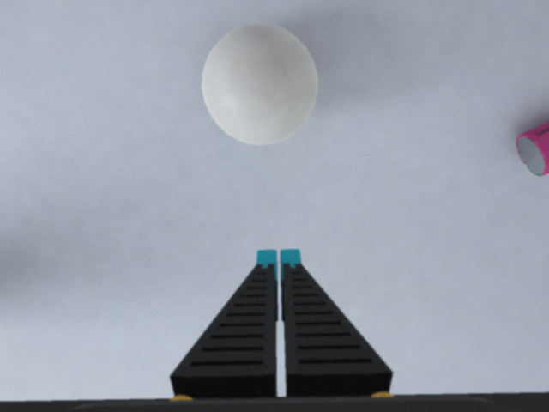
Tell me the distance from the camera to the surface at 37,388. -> 0.385 m
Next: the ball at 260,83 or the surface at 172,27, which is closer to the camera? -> The ball at 260,83
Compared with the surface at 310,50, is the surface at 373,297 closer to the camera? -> No
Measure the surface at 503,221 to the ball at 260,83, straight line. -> 0.247 m
